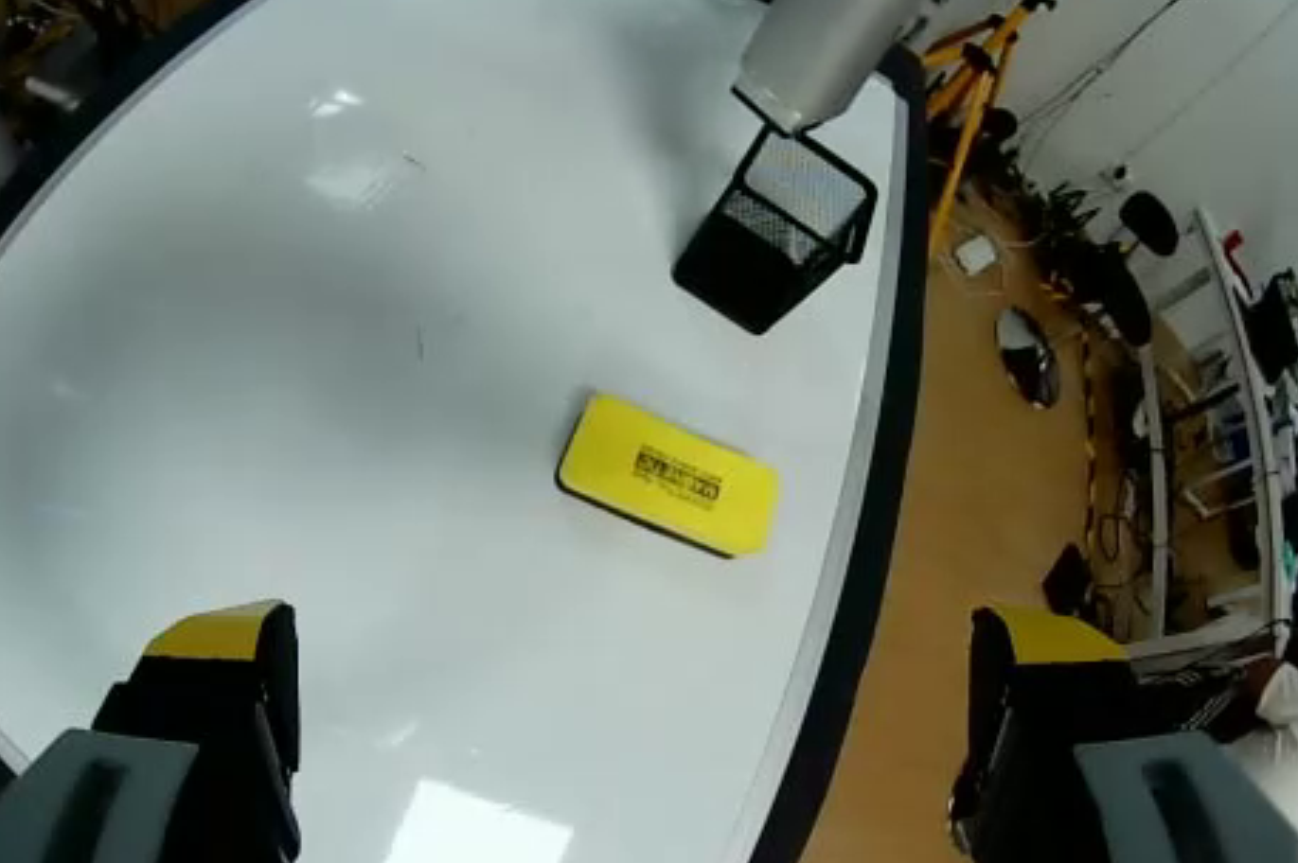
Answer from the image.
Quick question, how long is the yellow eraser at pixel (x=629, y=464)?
about 4.3 in

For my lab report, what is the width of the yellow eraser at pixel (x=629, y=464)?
about 2.0 in

